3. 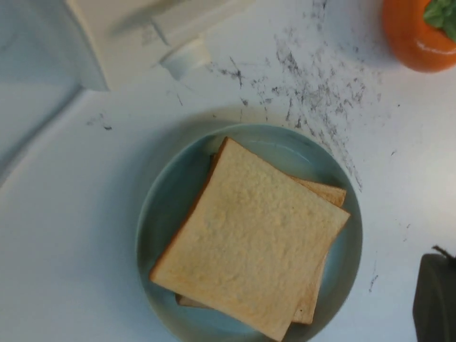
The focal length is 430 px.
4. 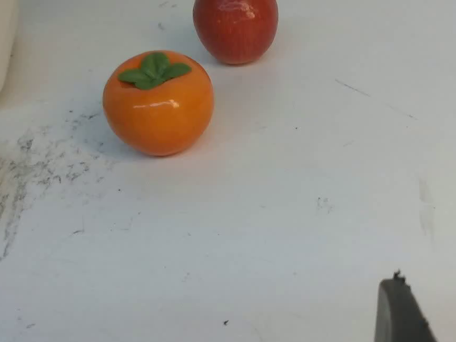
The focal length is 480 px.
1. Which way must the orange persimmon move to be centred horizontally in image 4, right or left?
Right
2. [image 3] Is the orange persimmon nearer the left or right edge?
Right
